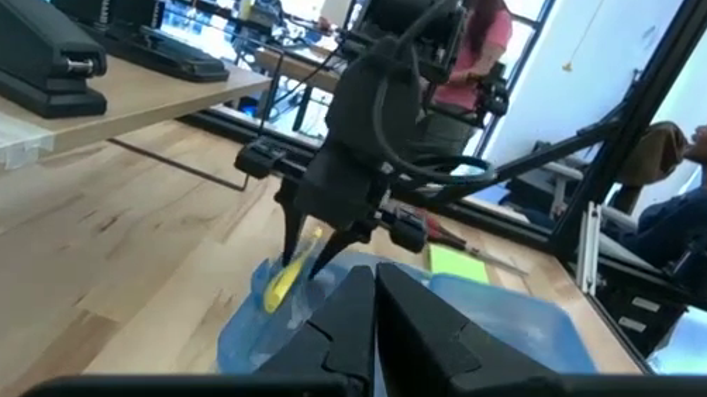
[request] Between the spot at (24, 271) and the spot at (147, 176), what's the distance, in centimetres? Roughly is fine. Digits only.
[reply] 22
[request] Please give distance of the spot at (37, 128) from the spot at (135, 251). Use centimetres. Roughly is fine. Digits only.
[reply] 21
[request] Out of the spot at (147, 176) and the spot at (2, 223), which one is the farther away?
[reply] spot at (147, 176)
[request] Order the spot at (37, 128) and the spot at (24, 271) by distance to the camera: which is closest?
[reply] spot at (37, 128)
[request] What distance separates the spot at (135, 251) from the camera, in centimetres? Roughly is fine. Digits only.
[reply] 40
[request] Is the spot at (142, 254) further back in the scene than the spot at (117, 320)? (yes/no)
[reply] Yes
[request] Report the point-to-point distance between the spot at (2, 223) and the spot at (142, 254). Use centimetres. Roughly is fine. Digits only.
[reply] 11
